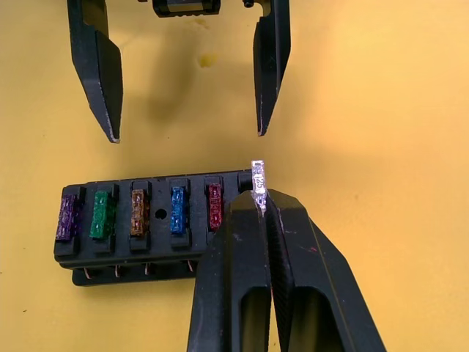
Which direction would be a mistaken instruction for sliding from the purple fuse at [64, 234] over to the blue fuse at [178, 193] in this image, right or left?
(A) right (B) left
B
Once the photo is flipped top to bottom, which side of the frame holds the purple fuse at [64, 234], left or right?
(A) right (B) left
B
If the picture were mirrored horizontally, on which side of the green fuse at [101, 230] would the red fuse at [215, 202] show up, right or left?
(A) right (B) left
B
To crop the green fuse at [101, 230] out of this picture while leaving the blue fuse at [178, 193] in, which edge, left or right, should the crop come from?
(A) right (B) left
B
